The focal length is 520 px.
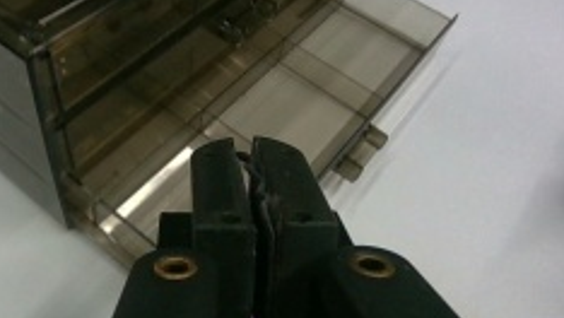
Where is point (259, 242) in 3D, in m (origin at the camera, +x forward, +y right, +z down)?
(0.086, -0.004, 0.014)

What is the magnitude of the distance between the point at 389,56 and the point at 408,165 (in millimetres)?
78

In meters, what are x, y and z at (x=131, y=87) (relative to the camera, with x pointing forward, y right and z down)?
(0.197, -0.059, -0.028)

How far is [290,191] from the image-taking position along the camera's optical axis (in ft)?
0.289

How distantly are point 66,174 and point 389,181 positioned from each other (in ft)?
0.518

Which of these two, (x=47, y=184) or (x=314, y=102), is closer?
(x=47, y=184)

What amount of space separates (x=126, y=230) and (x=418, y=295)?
0.491 ft

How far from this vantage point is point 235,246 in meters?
0.079

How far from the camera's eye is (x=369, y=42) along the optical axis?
1.089 feet

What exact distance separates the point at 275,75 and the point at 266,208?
219mm

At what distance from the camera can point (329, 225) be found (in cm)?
8.0

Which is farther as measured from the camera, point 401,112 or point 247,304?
point 401,112

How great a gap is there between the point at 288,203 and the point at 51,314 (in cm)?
15.7

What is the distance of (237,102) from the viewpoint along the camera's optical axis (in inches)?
11.06

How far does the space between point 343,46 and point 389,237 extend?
12.6 centimetres

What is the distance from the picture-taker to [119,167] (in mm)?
230

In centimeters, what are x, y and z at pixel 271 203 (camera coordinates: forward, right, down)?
(8.7, -0.2, 0.7)

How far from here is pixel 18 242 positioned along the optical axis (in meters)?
0.211

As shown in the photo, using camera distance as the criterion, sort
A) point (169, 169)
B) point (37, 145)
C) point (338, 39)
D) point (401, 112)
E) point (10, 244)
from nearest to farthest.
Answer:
point (37, 145), point (10, 244), point (169, 169), point (401, 112), point (338, 39)

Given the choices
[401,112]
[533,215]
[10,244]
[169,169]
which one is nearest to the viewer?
[10,244]

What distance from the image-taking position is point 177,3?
19.4cm

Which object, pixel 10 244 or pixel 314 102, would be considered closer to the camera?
pixel 10 244

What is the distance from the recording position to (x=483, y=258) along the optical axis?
10.14 inches
